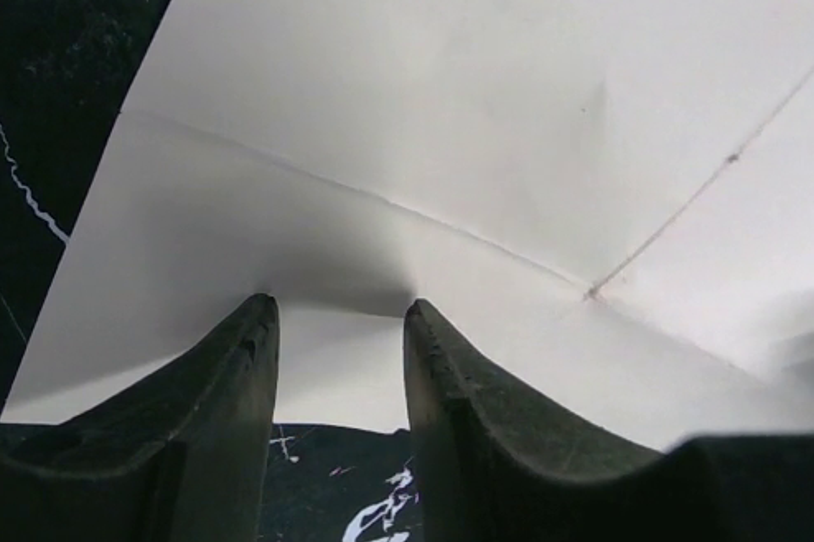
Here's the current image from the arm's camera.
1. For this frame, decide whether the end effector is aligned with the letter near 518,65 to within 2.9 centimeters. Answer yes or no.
No
